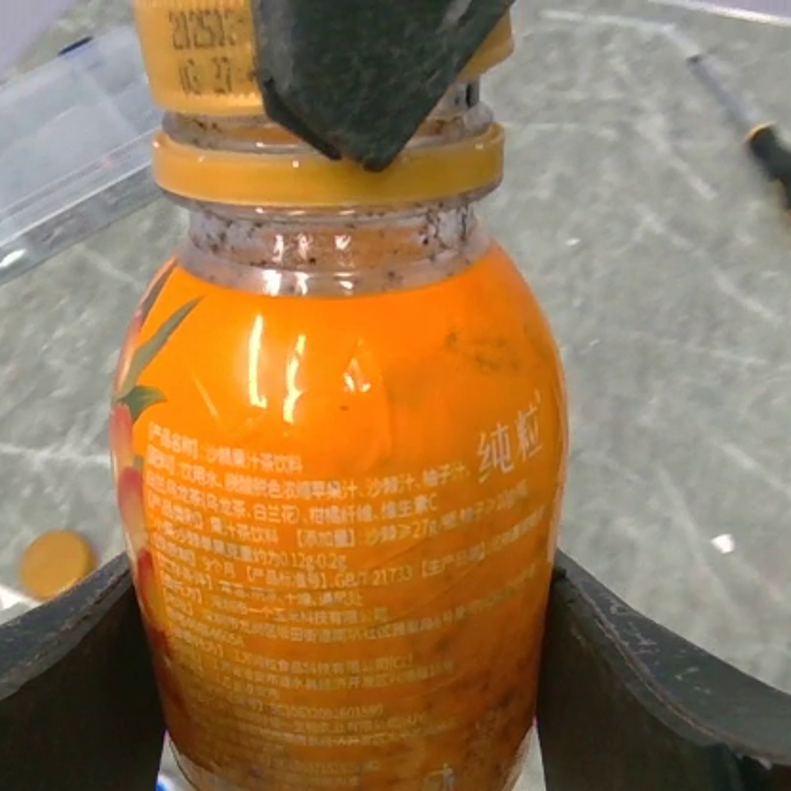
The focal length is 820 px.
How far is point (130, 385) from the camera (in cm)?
9.5
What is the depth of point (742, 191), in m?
0.54
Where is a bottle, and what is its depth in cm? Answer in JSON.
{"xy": [339, 385], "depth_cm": 8.6}
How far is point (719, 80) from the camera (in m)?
0.58
